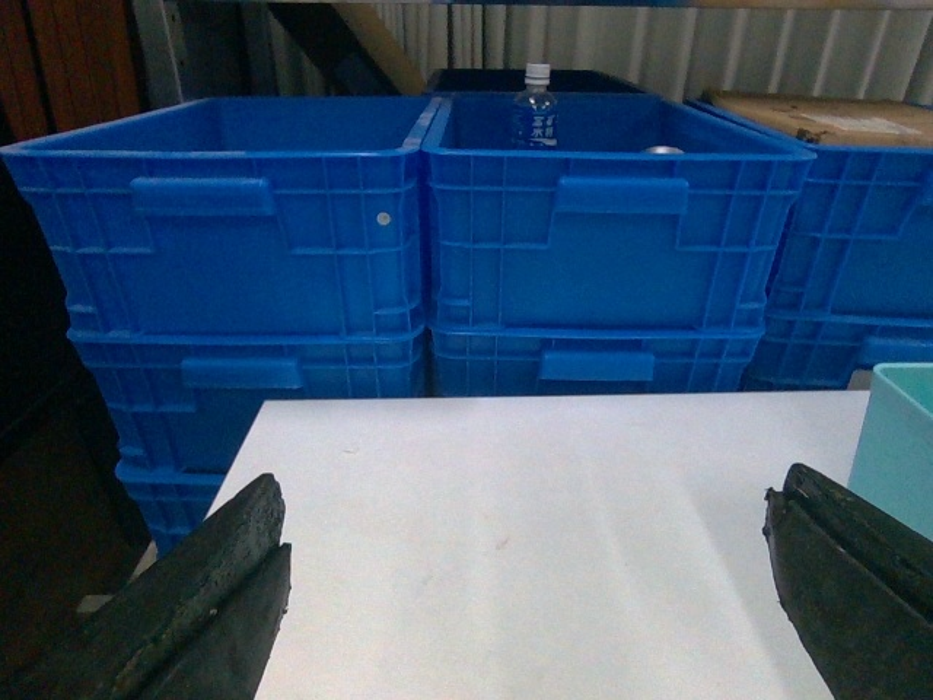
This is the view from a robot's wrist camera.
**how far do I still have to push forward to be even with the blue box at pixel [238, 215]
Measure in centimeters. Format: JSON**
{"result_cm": 37.7}

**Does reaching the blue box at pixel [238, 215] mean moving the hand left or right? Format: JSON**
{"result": "left"}

